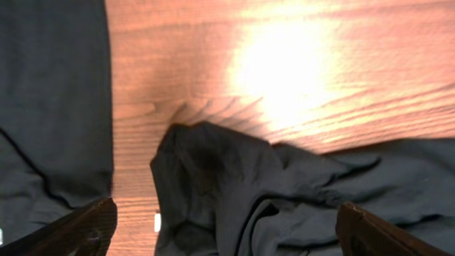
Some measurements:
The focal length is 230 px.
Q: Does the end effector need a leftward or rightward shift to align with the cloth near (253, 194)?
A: right
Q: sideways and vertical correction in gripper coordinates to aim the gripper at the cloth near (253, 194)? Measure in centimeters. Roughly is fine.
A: right 3 centimeters, then down 14 centimeters
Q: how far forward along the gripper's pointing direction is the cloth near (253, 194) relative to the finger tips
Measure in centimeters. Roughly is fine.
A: about 16 centimeters
